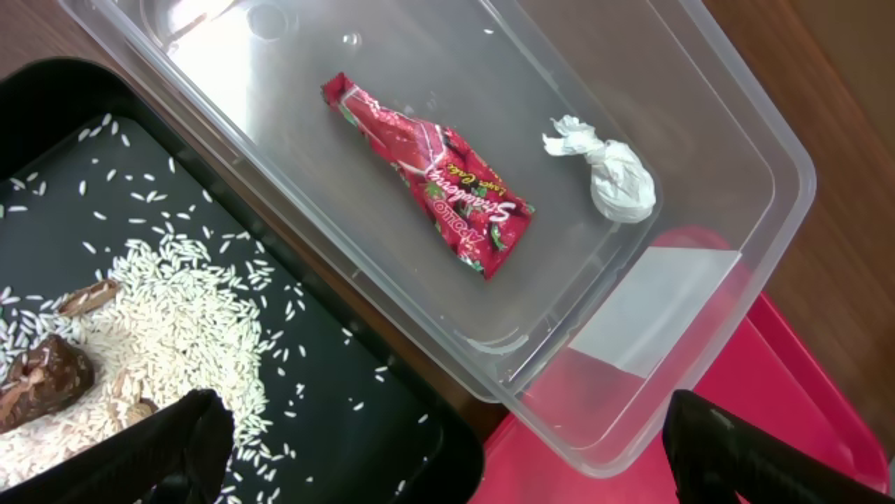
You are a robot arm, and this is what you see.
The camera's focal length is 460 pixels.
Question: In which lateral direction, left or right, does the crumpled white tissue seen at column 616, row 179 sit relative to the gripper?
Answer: right

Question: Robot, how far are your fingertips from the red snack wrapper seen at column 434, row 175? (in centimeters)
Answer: 17.6 centimetres

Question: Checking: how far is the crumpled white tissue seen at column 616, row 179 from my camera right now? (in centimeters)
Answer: 26.7 centimetres

